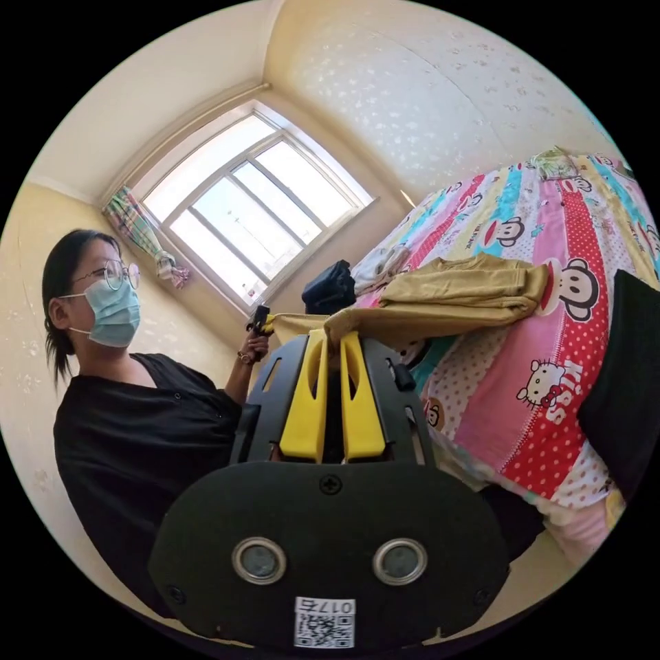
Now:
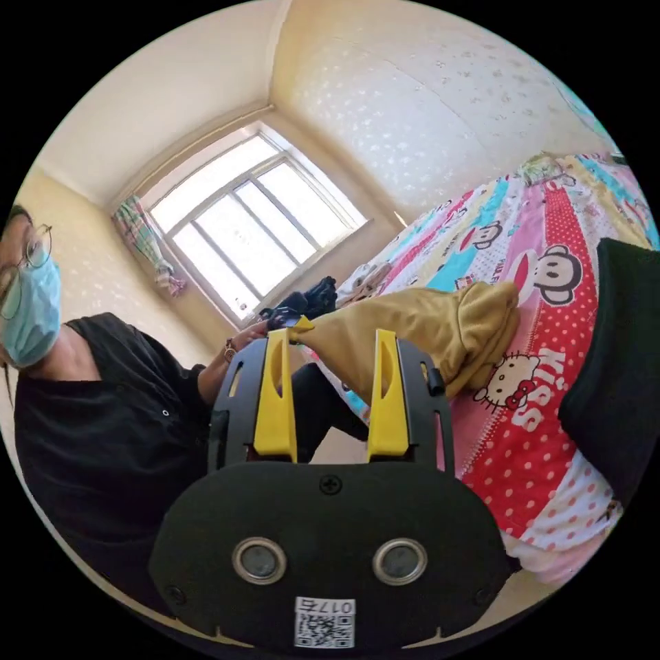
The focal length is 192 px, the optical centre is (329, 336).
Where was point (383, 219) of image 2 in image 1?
[390, 198]
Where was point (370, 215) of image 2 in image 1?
[376, 193]
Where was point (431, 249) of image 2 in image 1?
[452, 238]
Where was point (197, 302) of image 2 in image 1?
[203, 292]
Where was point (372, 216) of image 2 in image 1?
[378, 195]
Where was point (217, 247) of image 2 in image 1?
[218, 232]
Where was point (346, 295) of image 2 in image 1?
[366, 281]
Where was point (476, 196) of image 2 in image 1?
[488, 183]
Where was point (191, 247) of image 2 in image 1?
[190, 234]
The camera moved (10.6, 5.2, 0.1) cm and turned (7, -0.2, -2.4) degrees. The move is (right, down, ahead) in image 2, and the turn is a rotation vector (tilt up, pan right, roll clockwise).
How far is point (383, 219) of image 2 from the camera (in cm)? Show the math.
In image 1: (390, 198)
Lens distortion: too large to triangulate
Depth by eye ≈ 181.1 cm
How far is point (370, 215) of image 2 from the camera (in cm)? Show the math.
In image 1: (376, 193)
Lens distortion: too large to triangulate
Depth by eye ≈ 177.3 cm
